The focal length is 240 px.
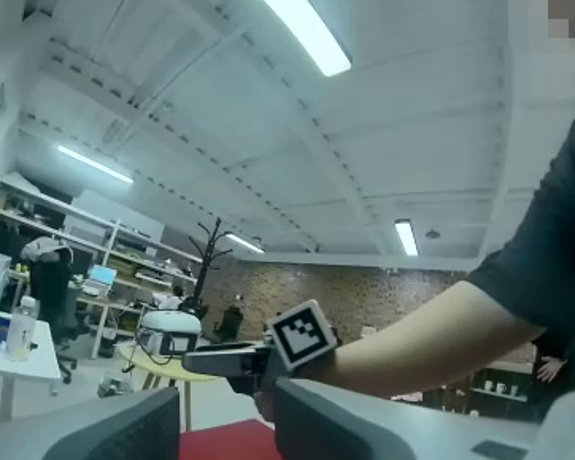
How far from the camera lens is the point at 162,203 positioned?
180.25 inches

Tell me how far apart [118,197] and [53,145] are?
171.5 cm

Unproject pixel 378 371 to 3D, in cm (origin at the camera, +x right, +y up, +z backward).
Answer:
(11.3, -15.9, -25.1)

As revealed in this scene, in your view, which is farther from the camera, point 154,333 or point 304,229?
point 304,229

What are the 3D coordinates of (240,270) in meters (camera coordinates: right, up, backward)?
(-1.206, -1.052, -6.120)

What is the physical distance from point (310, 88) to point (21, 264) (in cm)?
393.8

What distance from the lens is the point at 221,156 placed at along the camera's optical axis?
3.09 meters

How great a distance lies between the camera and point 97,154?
10.245 ft

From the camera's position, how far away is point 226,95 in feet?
7.16

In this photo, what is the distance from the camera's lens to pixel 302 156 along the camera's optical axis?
2.90 meters

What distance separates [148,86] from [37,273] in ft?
6.86

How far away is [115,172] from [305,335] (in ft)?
12.06

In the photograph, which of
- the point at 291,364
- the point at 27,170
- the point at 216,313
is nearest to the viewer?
the point at 291,364

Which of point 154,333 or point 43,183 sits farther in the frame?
point 43,183

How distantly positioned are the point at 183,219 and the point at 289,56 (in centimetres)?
420.4

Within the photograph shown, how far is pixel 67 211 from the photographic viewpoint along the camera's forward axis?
2679 millimetres

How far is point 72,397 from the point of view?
1.07m

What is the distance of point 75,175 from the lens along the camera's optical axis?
3512mm

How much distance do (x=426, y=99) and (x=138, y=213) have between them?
17.014ft

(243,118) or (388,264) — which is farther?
(388,264)

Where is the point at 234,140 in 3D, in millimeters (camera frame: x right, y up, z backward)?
(-595, 1082, -2779)

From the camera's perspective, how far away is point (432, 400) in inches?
91.34

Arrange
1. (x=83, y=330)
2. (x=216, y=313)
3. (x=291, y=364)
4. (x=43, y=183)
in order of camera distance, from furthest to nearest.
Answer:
(x=216, y=313) > (x=43, y=183) > (x=83, y=330) > (x=291, y=364)
